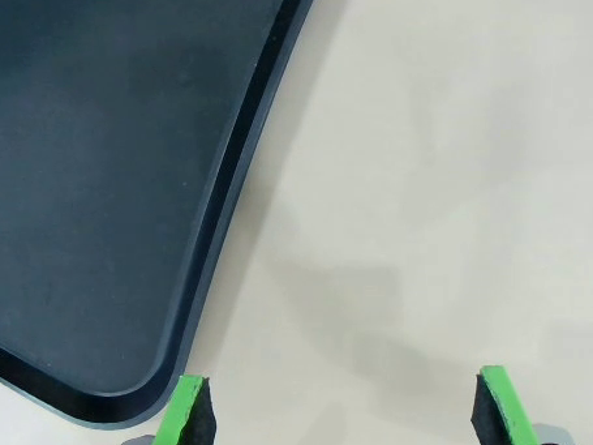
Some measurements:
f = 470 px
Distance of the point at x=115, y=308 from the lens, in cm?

About 22.2 centimetres.

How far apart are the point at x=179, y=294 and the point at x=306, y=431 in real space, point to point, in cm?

Approximately 9.4 centimetres.

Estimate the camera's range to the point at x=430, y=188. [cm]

20.3 centimetres.

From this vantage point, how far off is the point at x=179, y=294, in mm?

Roughly 218 millimetres.

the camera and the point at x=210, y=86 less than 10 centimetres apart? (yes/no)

no

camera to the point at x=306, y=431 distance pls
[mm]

Around 224 millimetres.

